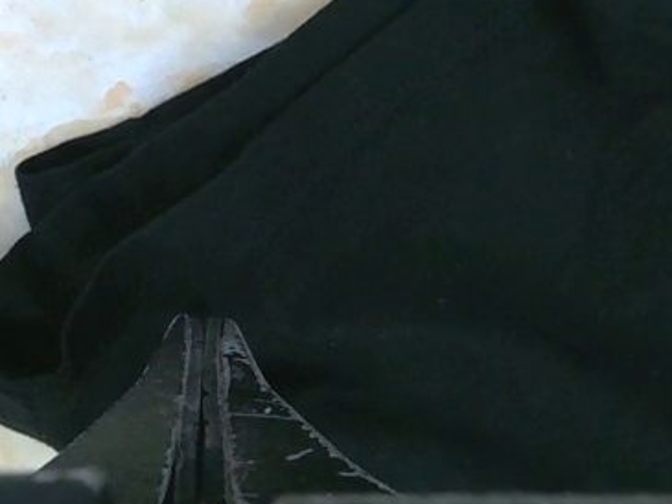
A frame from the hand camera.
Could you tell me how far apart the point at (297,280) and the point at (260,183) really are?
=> 2.4 centimeters
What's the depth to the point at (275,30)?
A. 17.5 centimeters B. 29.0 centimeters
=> A
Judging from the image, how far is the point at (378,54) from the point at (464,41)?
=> 2.0 centimeters
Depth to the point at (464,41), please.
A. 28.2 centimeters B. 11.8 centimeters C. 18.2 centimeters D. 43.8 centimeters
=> C
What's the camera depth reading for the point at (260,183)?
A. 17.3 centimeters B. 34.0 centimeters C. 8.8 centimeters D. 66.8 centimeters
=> A
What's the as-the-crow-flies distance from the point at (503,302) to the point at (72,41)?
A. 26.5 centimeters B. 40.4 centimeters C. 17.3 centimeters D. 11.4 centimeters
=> D
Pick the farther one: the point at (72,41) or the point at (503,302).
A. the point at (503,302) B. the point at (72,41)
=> A
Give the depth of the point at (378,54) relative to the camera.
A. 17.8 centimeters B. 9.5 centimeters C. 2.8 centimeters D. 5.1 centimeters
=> A
